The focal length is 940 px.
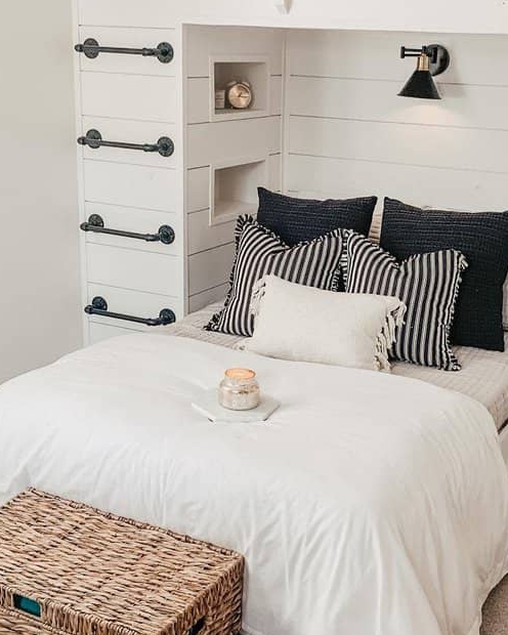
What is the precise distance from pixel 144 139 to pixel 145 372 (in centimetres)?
114

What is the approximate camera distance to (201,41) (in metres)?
3.41

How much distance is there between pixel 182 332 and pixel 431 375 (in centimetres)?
86

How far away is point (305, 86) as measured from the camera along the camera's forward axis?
387 centimetres

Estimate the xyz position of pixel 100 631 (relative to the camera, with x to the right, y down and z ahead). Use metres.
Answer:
(-0.31, 0.64, 1.98)

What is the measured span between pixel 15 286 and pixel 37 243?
18 cm

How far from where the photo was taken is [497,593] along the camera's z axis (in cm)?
254

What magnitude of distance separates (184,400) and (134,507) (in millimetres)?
316

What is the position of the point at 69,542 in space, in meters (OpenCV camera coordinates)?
(-0.43, 0.52, 2.25)

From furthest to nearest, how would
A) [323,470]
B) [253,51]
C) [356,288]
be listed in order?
[253,51], [356,288], [323,470]

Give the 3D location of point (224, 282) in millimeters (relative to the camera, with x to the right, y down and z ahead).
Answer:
(-116, -144, 3829)

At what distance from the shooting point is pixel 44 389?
255cm

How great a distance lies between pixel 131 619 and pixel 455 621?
77cm

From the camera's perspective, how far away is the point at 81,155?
3.63m

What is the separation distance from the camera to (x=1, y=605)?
2.12 m

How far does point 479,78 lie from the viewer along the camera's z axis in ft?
11.4

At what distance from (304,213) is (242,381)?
1.14m

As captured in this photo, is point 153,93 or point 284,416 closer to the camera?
point 284,416

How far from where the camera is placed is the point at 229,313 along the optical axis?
3.19 metres

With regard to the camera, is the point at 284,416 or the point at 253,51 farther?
the point at 253,51

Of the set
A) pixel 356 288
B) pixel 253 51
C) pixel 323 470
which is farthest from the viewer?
pixel 253 51

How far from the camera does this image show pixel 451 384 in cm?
285

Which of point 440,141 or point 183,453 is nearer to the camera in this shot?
point 183,453
